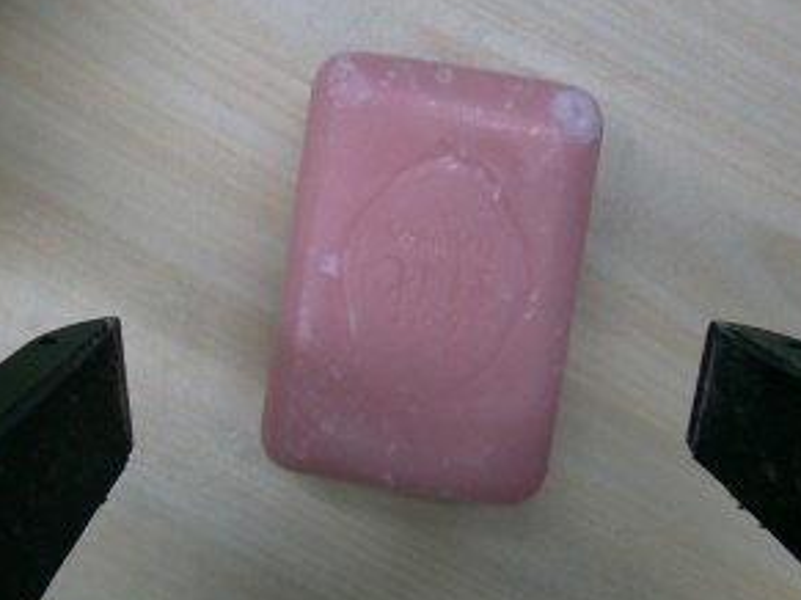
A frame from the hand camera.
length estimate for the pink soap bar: 0.075 m
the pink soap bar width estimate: 0.051 m
